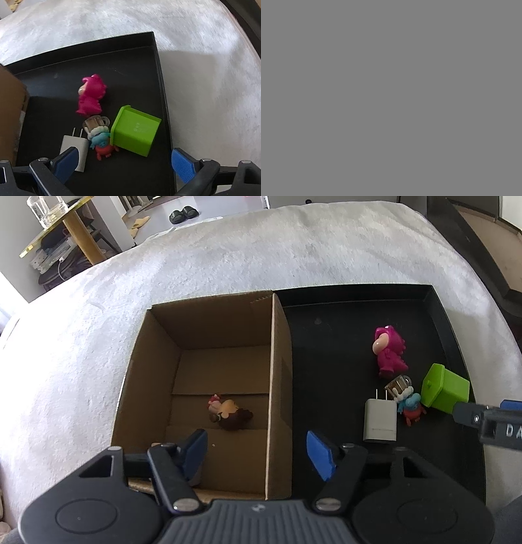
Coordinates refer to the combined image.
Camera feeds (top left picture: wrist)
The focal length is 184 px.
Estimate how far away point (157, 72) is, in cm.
28.1
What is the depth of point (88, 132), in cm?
24.3
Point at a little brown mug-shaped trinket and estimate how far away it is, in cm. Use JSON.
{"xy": [94, 122], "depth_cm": 24.4}
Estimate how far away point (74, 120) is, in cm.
27.2
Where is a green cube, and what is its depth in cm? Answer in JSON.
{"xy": [134, 132], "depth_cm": 20.1}
